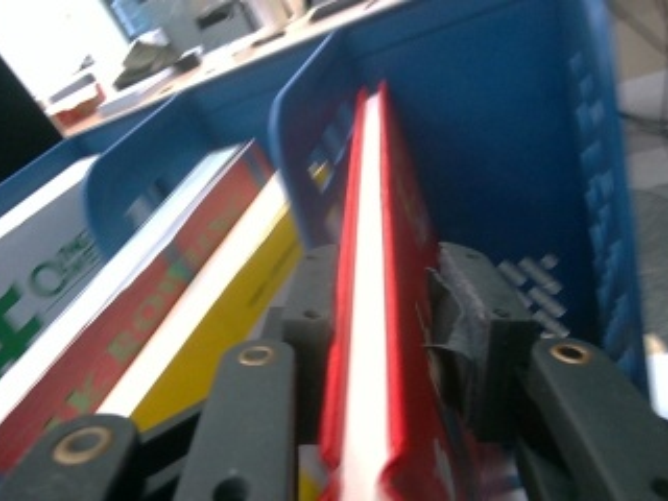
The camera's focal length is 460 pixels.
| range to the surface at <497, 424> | 7 centimeters |
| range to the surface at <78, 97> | 197 centimeters |
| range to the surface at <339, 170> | 16 centimeters |
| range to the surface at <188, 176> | 21 centimeters |
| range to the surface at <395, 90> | 19 centimeters |
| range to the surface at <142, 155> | 19 centimeters |
